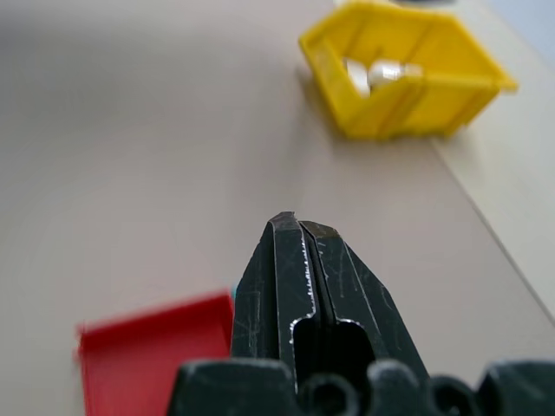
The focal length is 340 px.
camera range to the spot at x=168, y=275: 0.203 metres
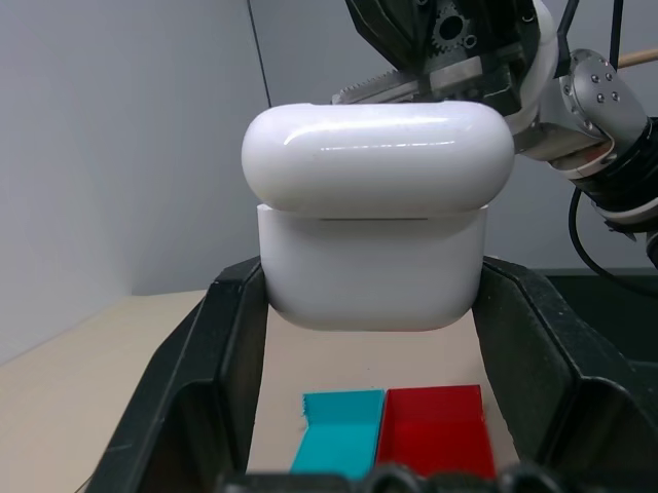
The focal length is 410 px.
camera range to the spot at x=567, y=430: 0.061 metres
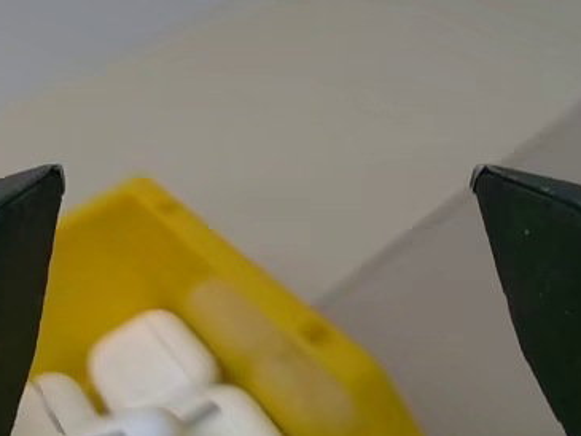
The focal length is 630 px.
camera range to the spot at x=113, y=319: 0.255 metres
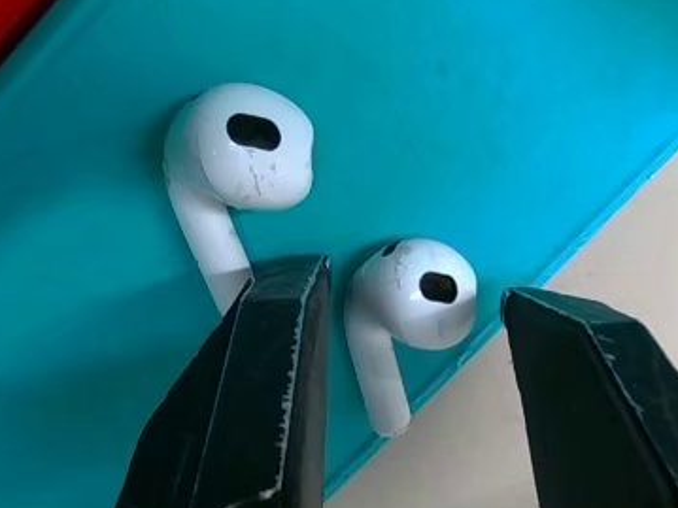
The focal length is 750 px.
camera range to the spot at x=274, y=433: 0.065 metres
